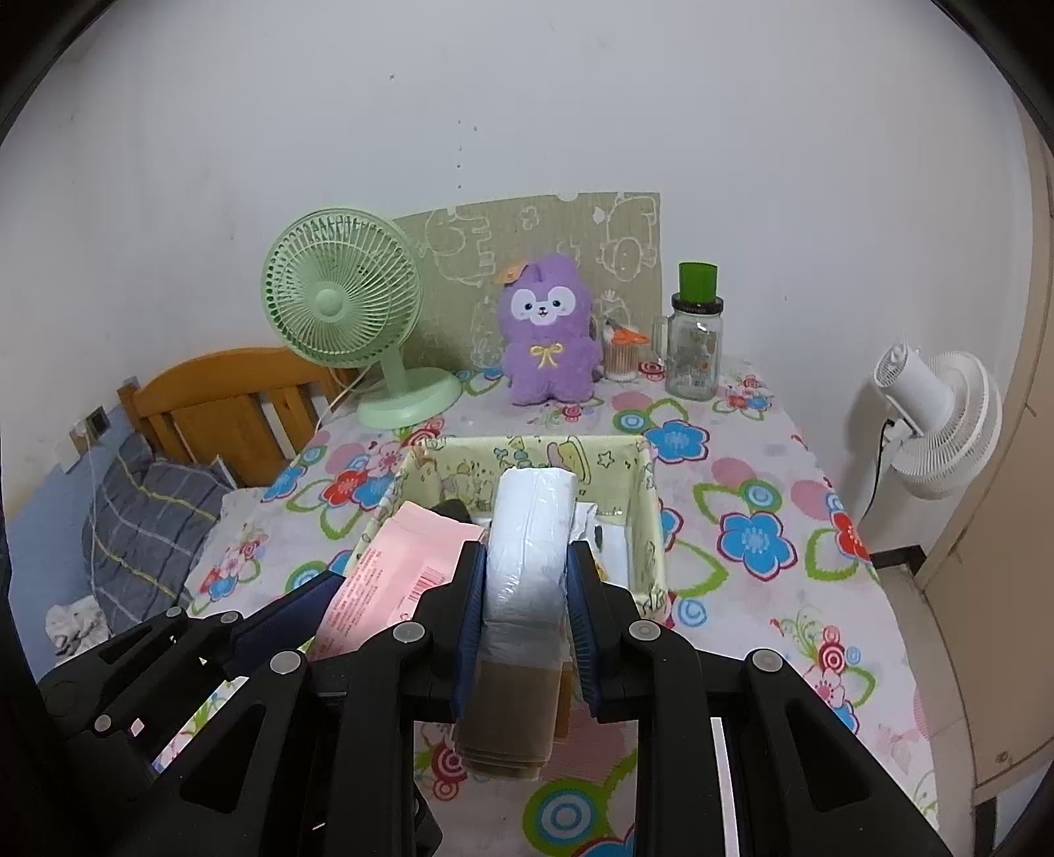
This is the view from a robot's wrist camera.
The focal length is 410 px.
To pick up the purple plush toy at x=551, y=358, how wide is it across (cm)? 12.2 cm
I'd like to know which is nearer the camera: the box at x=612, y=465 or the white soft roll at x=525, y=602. the white soft roll
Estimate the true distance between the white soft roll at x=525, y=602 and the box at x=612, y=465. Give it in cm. 23.1 cm
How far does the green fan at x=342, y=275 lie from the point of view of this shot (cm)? 40.3 cm
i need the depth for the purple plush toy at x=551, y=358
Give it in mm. 534 mm
